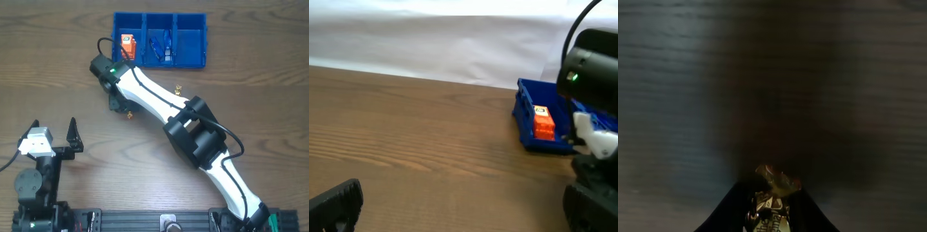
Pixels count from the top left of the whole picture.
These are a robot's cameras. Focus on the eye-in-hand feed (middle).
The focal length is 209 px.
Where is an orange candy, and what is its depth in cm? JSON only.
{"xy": [544, 122], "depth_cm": 39.5}
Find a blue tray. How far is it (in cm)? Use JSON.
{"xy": [526, 112], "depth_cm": 40.7}
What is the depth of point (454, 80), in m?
0.625
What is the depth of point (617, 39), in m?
0.164
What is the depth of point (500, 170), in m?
0.339
